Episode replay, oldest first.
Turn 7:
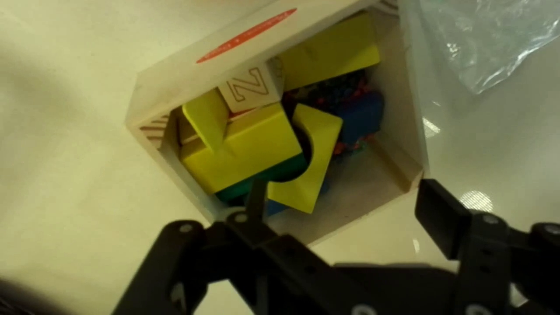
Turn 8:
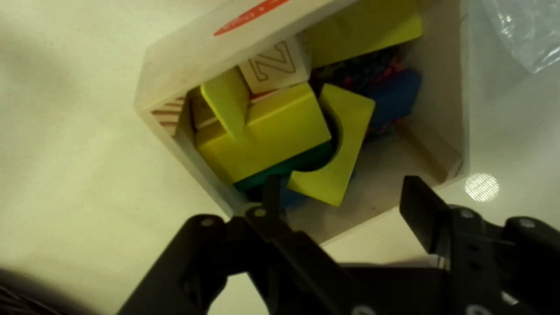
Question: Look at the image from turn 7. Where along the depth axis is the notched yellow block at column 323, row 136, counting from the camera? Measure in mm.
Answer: Looking through the camera, the notched yellow block at column 323, row 136 is about 189 millimetres away.

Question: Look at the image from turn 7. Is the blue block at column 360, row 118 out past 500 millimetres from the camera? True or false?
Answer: false

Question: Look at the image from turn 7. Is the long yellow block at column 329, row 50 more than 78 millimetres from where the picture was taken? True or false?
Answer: true

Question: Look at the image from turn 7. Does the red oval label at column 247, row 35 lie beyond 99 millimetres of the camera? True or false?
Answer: true

